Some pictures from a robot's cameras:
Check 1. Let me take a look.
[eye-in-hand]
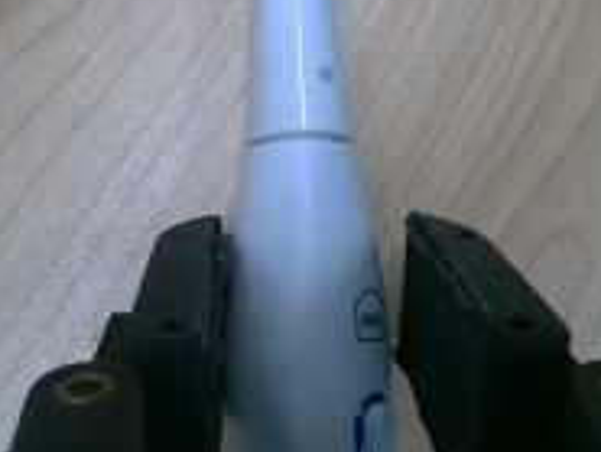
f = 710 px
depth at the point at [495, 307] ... 7.5 cm
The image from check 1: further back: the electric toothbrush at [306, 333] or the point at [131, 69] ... the point at [131, 69]
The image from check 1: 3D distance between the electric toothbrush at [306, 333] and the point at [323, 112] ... 2.7 cm
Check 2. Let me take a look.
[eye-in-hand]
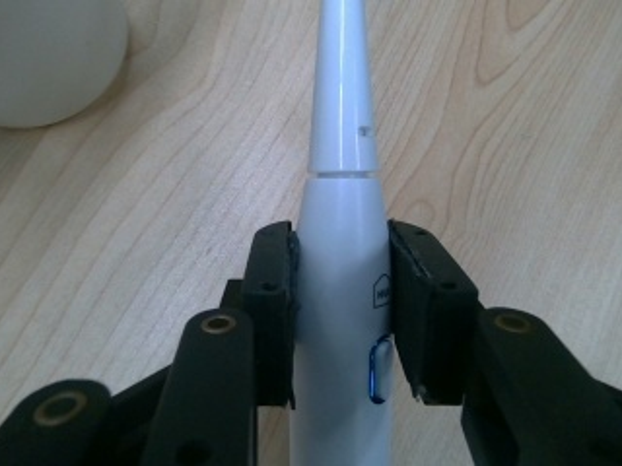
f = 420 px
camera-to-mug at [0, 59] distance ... 10.8 cm
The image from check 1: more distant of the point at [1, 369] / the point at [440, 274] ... the point at [1, 369]
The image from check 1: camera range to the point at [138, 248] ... 11.2 cm
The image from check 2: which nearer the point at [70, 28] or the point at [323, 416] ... the point at [323, 416]
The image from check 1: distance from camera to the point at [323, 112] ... 8.8 cm
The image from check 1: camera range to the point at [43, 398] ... 6.5 cm
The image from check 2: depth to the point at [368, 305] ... 9.1 cm
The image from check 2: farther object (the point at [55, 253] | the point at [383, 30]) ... the point at [383, 30]
